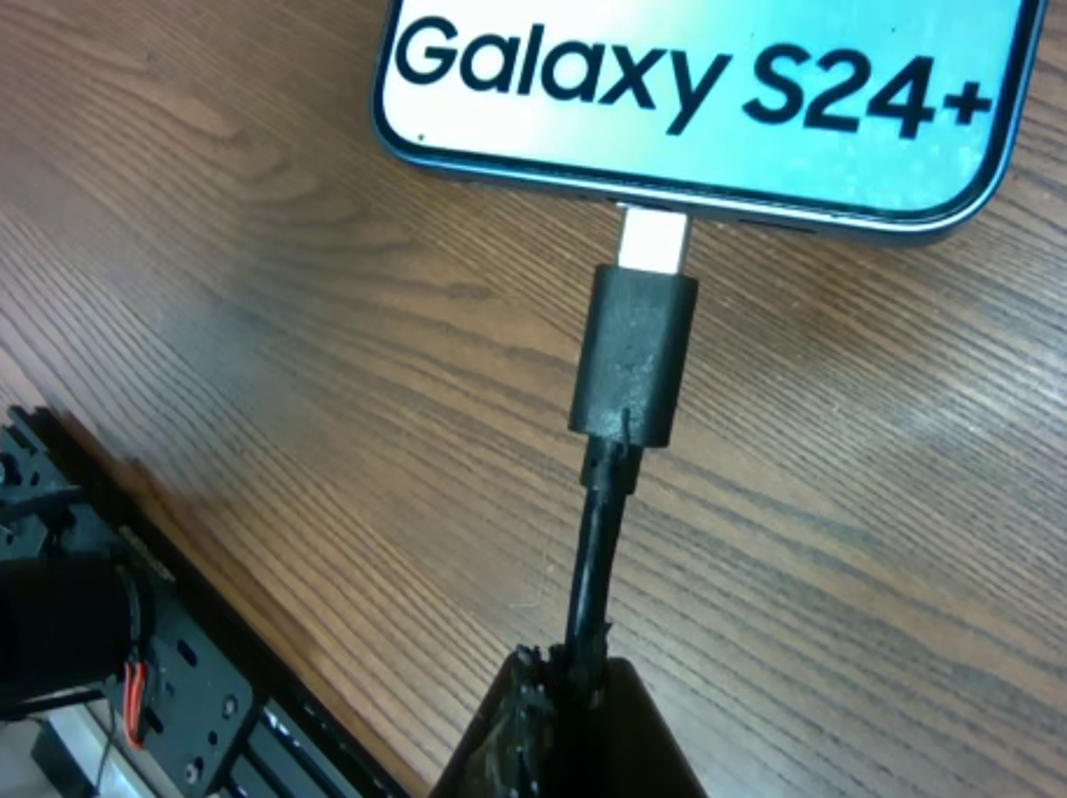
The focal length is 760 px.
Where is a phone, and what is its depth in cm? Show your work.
Location: (816, 115)
Edge pixels: (374, 119), (1019, 119)
Size in pixels = 1019 - 374 = 645 px
Real size ≈ 7.4 cm
Depth = focal length × real size / size in pixels = 760 × 7.4 / 645 = 8.7 cm
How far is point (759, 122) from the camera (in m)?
0.09
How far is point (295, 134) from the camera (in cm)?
37.5
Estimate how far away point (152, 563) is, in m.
0.37
